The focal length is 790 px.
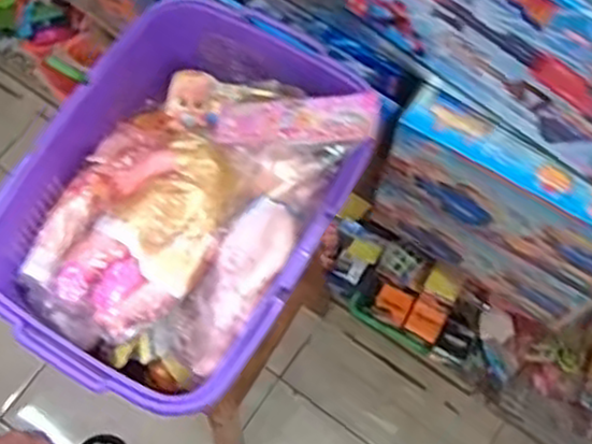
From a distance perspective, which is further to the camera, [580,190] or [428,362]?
[428,362]

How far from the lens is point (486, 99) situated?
0.805 meters

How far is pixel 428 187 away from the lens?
0.924 m

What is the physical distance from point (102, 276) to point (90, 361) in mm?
85

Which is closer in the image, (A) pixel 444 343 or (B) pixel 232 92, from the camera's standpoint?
(B) pixel 232 92

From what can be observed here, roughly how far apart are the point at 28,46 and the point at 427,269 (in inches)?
35.12

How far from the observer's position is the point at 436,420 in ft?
4.999

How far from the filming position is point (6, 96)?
1.660m

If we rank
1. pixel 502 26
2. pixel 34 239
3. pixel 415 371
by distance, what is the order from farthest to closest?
pixel 415 371 → pixel 34 239 → pixel 502 26

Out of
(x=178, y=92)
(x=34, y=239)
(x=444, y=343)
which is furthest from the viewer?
(x=444, y=343)

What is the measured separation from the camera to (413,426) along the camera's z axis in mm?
1518

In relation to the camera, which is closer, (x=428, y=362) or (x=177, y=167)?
(x=177, y=167)

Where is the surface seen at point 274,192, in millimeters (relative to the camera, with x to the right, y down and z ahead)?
(-22, -29, 784)

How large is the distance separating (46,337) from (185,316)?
0.150m

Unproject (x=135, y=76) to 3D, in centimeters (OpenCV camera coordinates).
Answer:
(-17.2, -15.6, 83.2)

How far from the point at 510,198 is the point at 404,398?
77.2 centimetres

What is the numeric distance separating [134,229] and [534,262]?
465 mm

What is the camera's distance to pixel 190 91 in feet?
2.905

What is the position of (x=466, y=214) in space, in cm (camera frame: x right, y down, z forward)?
(19.5, -0.9, 92.8)

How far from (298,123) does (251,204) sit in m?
0.100

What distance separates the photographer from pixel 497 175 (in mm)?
834

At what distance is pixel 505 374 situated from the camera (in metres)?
1.400

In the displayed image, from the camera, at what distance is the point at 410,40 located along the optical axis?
2.718ft
